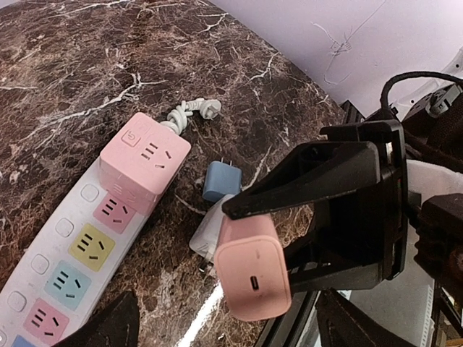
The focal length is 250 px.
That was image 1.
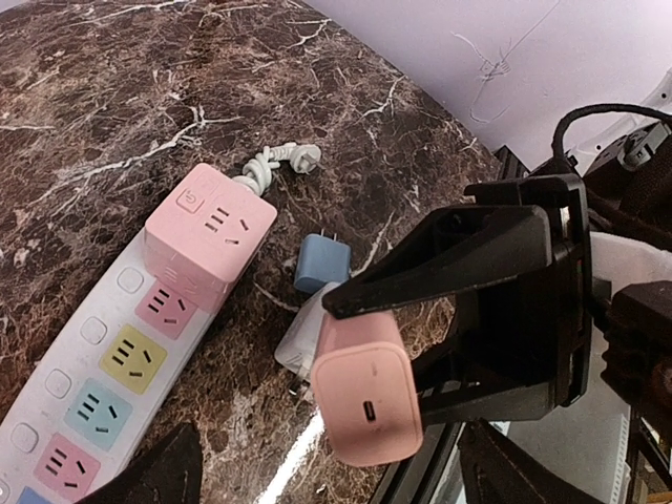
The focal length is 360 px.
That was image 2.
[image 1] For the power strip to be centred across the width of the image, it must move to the right.
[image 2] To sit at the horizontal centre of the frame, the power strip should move right.
